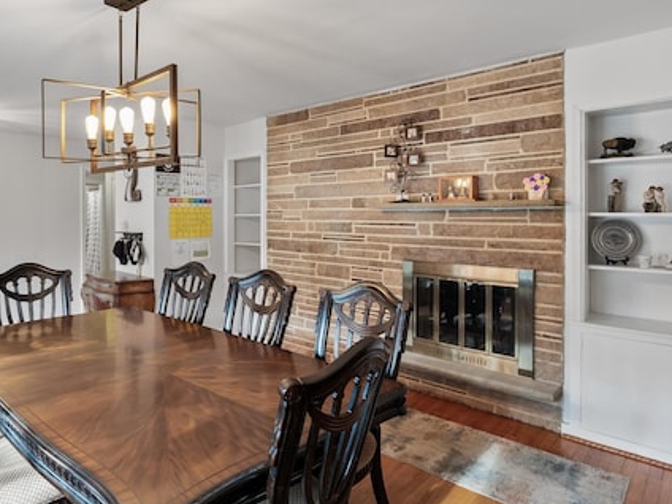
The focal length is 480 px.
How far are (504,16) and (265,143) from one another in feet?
9.24

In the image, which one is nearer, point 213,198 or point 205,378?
point 205,378

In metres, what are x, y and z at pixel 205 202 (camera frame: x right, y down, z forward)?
(-1.45, -0.55, 5.06)

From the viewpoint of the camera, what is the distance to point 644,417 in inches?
120

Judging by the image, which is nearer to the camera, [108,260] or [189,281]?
[189,281]

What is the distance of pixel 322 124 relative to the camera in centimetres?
435

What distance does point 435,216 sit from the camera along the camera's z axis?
3.73 meters

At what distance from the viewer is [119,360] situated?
2032mm

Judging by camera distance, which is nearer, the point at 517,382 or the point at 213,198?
the point at 517,382

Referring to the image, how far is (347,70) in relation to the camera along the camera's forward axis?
11.0 ft

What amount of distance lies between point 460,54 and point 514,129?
64 cm

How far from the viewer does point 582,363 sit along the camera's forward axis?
3.20 m

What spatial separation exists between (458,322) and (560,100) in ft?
5.44

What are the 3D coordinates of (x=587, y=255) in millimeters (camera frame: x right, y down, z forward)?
(1564, 12, 3252)

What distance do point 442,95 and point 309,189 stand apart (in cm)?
149

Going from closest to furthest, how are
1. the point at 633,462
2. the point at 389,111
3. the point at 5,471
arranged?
1. the point at 5,471
2. the point at 633,462
3. the point at 389,111

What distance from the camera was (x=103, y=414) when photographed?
1.49 meters

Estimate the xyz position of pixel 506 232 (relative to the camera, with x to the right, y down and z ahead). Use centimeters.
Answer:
(114, -15, 341)

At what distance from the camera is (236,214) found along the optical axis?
5.29 m

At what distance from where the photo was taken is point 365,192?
4127 millimetres

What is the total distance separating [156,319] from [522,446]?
7.66 feet

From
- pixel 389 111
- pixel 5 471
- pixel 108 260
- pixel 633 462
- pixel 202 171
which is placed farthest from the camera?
pixel 108 260

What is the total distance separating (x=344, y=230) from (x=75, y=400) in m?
2.94
